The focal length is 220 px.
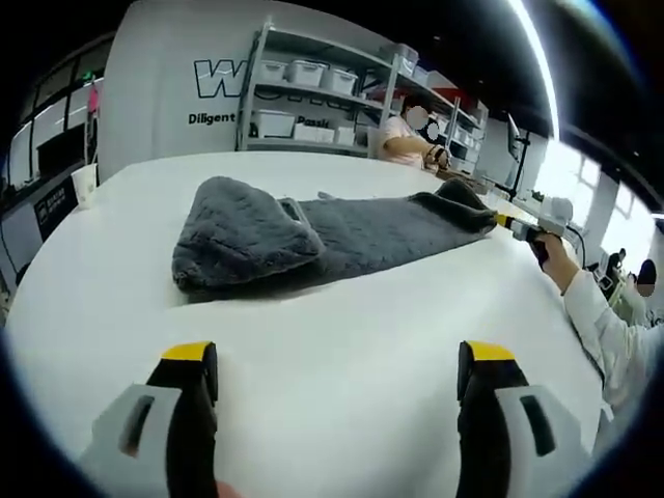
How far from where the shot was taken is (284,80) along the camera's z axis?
1660mm

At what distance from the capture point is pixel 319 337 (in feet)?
0.48

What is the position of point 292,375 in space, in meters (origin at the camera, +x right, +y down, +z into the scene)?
(-0.027, 0.077, 0.116)

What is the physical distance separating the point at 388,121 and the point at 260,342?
5.272 ft

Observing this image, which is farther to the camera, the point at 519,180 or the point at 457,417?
the point at 519,180

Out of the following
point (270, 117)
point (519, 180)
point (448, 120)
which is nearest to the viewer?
point (519, 180)

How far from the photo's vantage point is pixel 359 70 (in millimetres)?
2246

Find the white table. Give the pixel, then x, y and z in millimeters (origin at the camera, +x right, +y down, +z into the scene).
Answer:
[342,353], at (4, 71, 137)

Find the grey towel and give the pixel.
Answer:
[321,232]

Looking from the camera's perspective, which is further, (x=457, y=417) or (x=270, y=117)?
(x=270, y=117)

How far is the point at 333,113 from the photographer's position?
8.176ft

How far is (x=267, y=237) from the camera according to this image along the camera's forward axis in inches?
7.20

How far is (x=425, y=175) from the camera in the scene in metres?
1.06

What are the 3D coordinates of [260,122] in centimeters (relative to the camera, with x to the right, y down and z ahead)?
(-73.0, -121.7, 178.3)

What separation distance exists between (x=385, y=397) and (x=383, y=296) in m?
0.10

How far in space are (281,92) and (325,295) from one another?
2.66 meters

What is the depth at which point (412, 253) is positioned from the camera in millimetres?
262

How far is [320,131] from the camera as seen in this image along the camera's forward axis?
7.095ft

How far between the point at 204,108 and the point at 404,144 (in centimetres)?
204.7
